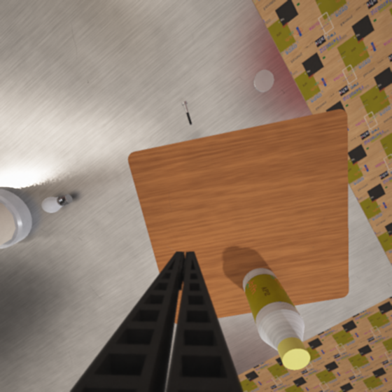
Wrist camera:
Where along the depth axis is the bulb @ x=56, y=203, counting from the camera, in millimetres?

about 274 mm

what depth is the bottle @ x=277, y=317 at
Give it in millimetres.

about 235 mm

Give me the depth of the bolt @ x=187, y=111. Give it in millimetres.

about 257 mm

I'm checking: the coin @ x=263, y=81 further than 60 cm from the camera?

no

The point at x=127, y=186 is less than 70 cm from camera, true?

yes

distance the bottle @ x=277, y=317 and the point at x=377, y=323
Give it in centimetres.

about 182.1 cm

